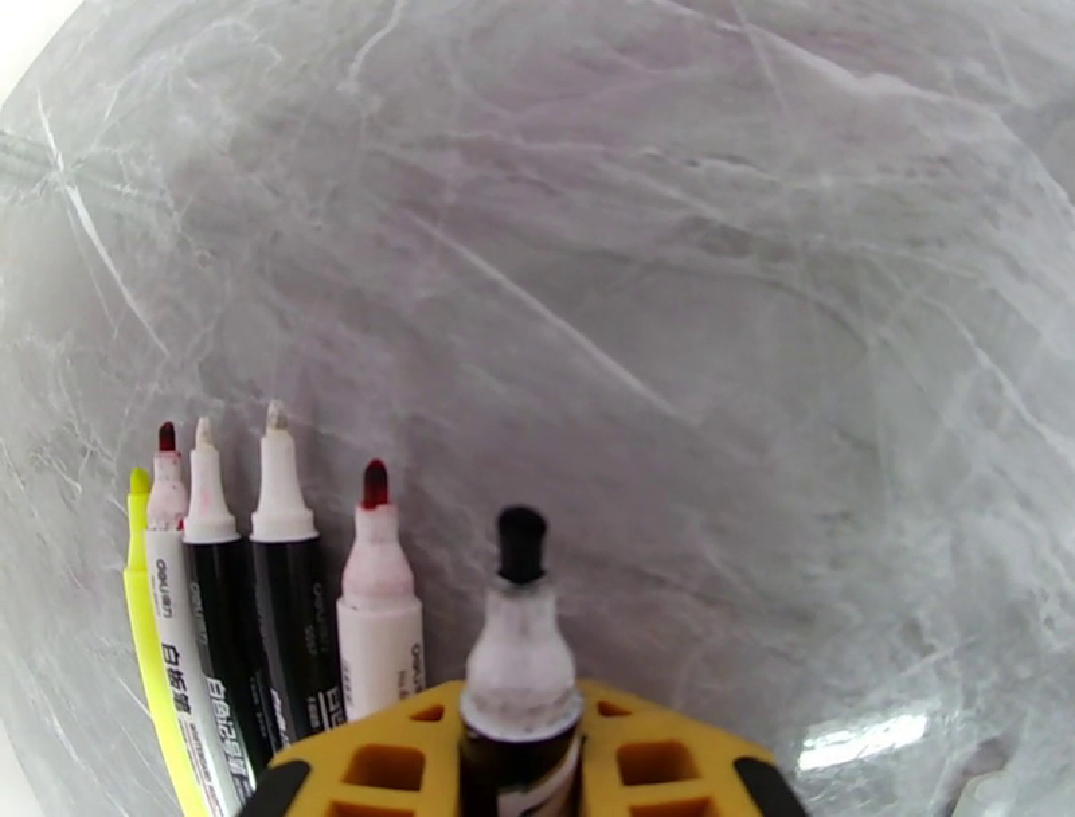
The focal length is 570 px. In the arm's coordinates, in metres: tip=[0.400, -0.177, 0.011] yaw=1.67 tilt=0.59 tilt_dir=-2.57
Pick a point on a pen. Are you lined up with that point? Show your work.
Pen: pixel (293, 605)
Spot straight below the gripper: (538, 698)
Gap right in the image ≈ -0.046 m
Gap up in the image ≈ 0.014 m
Image right, in the arm's axes = (cos(yaw), sin(yaw)) = (cos(1.67), sin(1.67)) = (-0.099, 0.995)
Image up, in the arm's axes = (-sin(yaw), cos(yaw)) = (-0.995, -0.099)
Move = gap right × image right + gap up × image up = -0.046 × (-0.099, 0.995) + 0.014 × (-0.995, -0.099) = (-0.009, -0.047) m
Target = tip + move = (0.400, -0.177) + (-0.009, -0.047) = (0.391, -0.224) m
Distance to move = √((-0.009)² + (-0.047)²) = 0.048 m
Lined up (within 0.02 m)? 0.048 ≥ 0.02, so no
